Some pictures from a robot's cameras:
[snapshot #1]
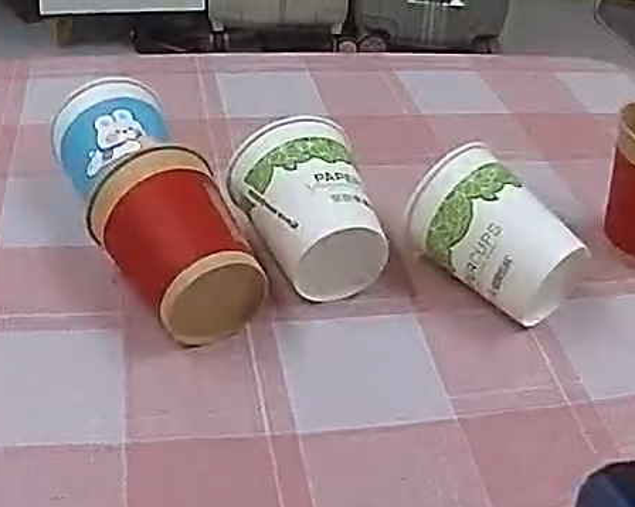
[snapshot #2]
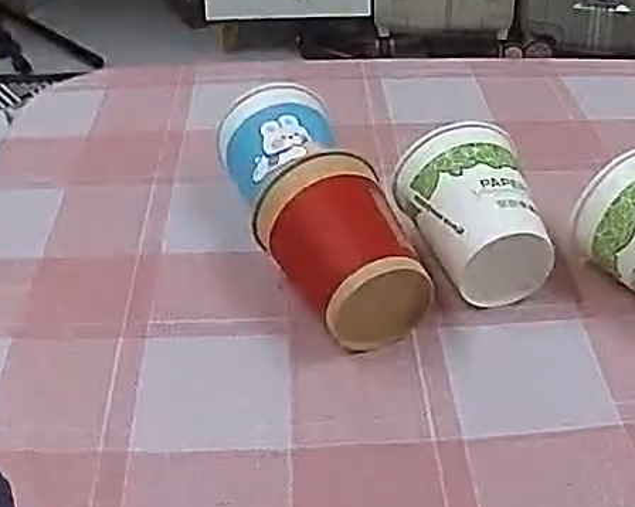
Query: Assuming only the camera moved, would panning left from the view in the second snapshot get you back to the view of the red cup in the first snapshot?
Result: no
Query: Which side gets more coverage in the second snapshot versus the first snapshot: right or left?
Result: left
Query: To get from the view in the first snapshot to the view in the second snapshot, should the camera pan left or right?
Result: left
